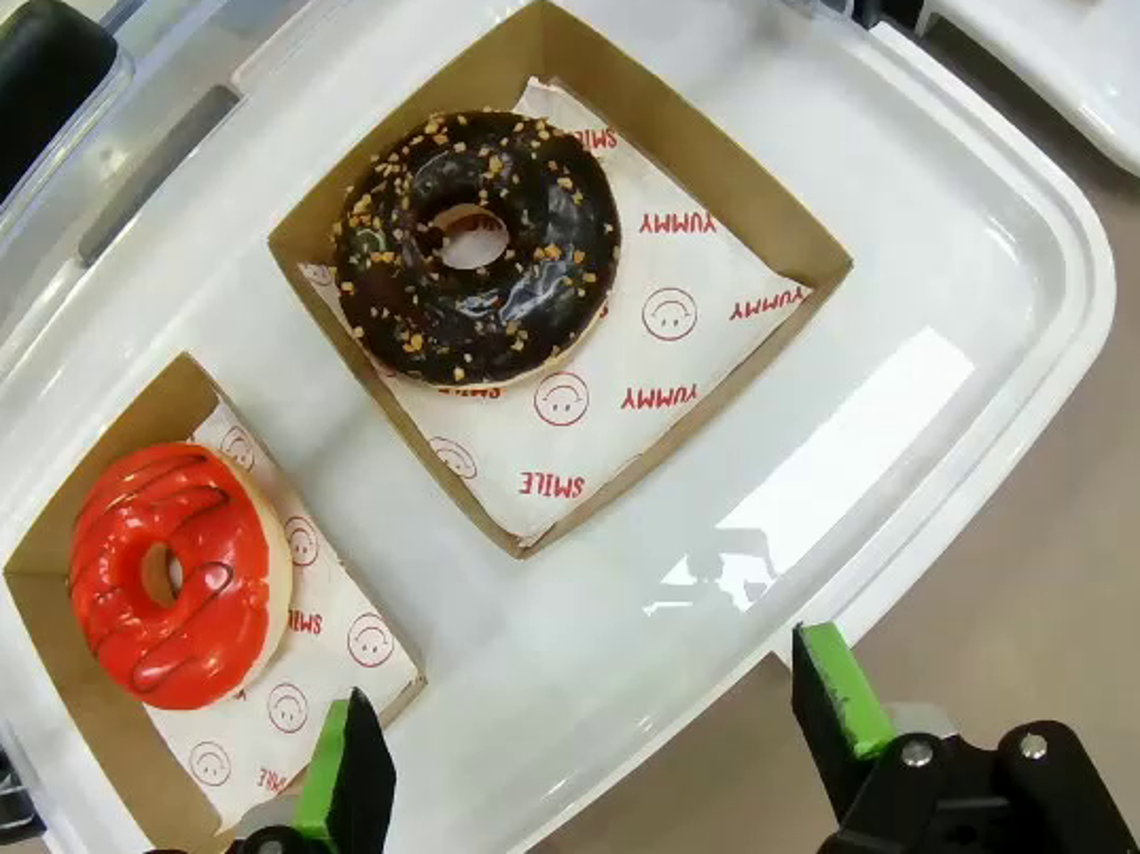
Q1. need distance the red-glazed donut at x=174, y=496 to the cardboard tray at x=541, y=41
A) 198 millimeters
B) 99 millimeters
C) 24 millimeters
D) 49 millimeters
A1. A

Q2. How far from the camera would you say the red-glazed donut at x=174, y=496 is?
A) 152 millimeters
B) 239 millimeters
A2. B

Q3. the cardboard tray at x=541, y=41 how wide
A) 242 millimeters
B) 77 millimeters
C) 137 millimeters
A3. C

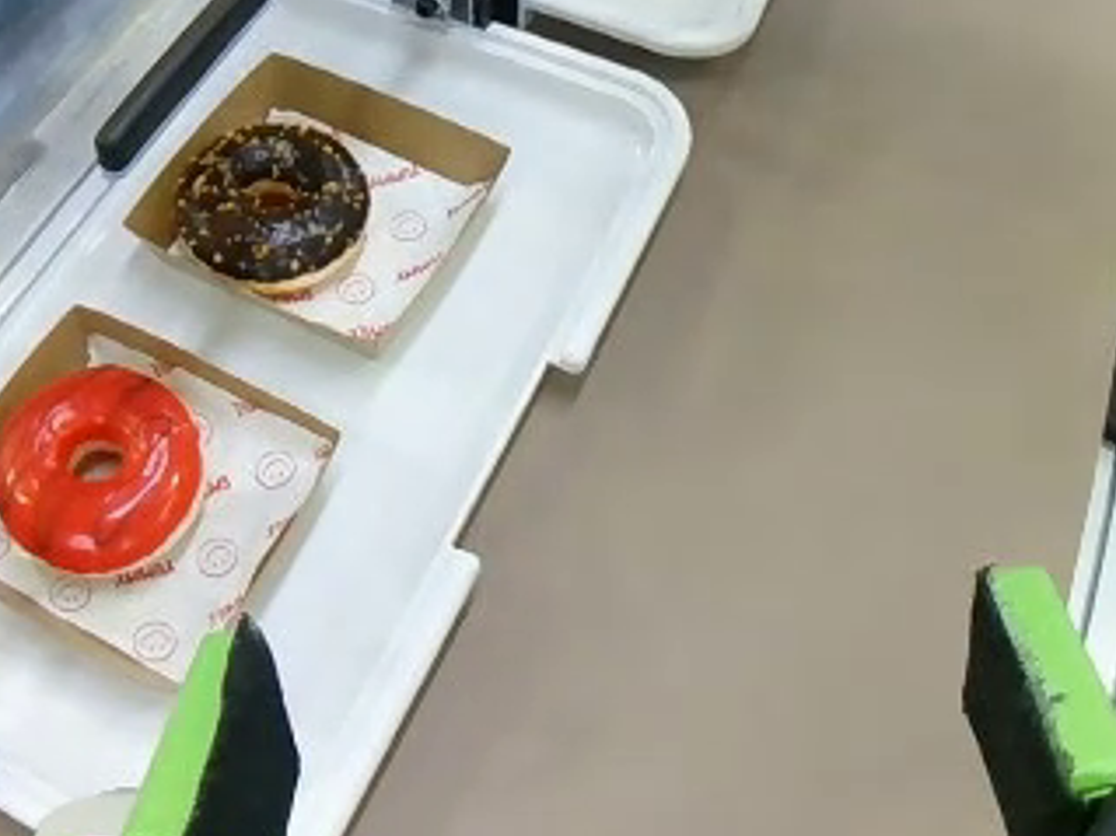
Q4. need distance the chocolate donut at x=278, y=201 to the cardboard tray at x=285, y=82
A) 80 millimeters
B) 37 millimeters
A4. A

Q5. How far from the camera would you say the chocolate donut at x=278, y=201 is?
A) 589 millimeters
B) 1013 millimeters
A5. A

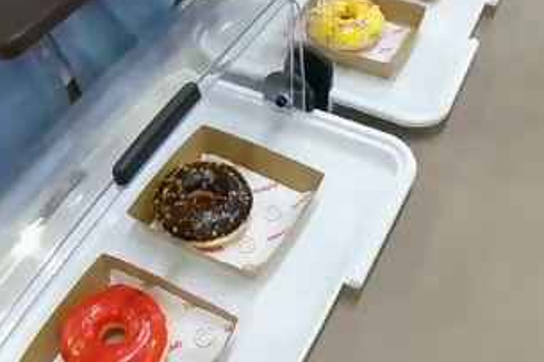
Q6. need distance the yellow donut at x=346, y=22 to the chocolate donut at x=204, y=202
A) 560 millimeters
B) 303 millimeters
C) 1913 millimeters
D) 1035 millimeters
A6. B

Q7. How far from the camera would you say the yellow donut at x=346, y=22 is?
A) 453 millimeters
B) 742 millimeters
A7. B

